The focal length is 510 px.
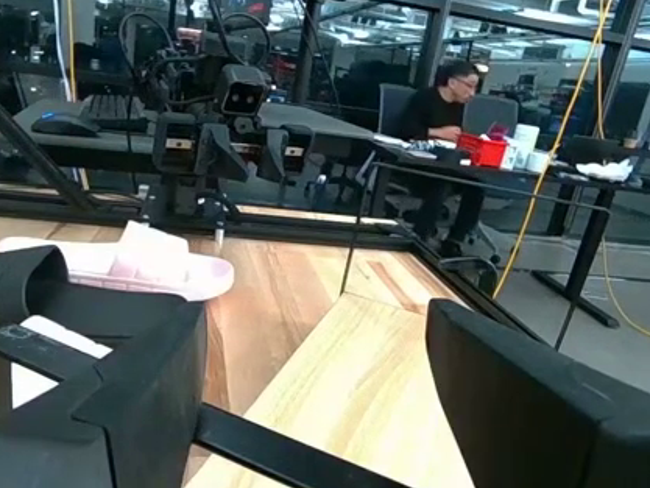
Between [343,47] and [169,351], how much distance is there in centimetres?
420.0

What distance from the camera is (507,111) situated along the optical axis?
10.084 ft

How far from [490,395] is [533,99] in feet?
15.831

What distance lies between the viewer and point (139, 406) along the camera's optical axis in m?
0.063

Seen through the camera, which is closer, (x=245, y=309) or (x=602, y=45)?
(x=245, y=309)

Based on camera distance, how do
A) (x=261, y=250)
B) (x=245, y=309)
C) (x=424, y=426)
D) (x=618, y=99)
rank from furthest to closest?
(x=618, y=99) → (x=261, y=250) → (x=245, y=309) → (x=424, y=426)

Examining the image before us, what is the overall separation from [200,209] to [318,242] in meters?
0.192

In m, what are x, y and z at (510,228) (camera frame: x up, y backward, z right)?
(0.136, -4.458, 1.562)

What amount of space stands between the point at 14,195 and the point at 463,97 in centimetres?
285.3

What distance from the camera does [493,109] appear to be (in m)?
3.061

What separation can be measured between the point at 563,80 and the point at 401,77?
1420 mm

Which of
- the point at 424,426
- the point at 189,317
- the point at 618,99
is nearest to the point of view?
the point at 189,317

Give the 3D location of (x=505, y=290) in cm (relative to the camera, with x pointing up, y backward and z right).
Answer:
(-30.3, -341.5, 116.5)

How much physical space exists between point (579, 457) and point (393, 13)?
4332mm

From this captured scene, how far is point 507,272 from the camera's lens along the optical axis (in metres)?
3.633

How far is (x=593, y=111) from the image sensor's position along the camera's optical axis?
4.454m

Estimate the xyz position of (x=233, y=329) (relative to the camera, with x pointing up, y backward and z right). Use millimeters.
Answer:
(-85, -495, -92)

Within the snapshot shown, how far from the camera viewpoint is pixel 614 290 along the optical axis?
3727 mm

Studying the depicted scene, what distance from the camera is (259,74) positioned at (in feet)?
1.940

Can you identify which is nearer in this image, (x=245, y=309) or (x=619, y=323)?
(x=245, y=309)

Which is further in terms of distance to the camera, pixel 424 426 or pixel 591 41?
pixel 591 41

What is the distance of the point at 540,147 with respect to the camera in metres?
2.973

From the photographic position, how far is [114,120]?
1077 millimetres
